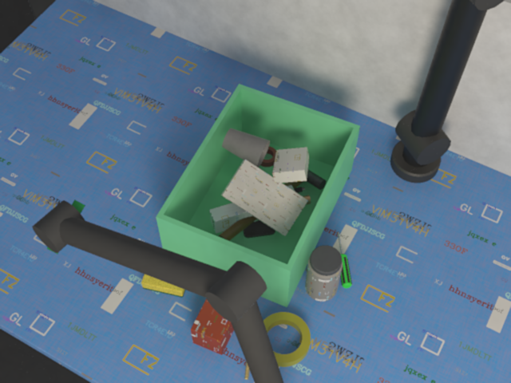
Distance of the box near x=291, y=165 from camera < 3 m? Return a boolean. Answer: True
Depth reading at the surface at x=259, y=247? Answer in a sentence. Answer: Along the camera's viewing axis, the surface at x=259, y=247 is 1.66 m out.
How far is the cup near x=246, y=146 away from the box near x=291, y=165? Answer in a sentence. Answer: The segment joining the cup near x=246, y=146 and the box near x=291, y=165 has a length of 0.11 m.
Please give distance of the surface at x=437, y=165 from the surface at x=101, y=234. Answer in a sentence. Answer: A string stretched from the surface at x=437, y=165 to the surface at x=101, y=234 would measure 0.93 m.
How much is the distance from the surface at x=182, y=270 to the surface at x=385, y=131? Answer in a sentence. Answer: The vector from the surface at x=182, y=270 to the surface at x=385, y=131 has a length of 0.95 m.
